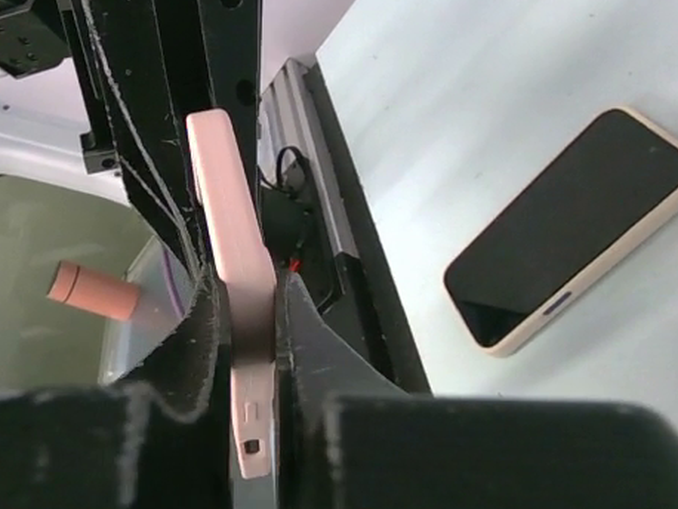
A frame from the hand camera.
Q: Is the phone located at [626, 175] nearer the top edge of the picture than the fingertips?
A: Yes.
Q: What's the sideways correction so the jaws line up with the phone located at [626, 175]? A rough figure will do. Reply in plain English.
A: Close to 190 millimeters right.
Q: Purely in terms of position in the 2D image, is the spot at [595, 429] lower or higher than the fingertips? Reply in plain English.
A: The spot at [595, 429] is lower in the 2D image.
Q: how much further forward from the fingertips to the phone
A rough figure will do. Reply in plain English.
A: It's 122 millimeters.
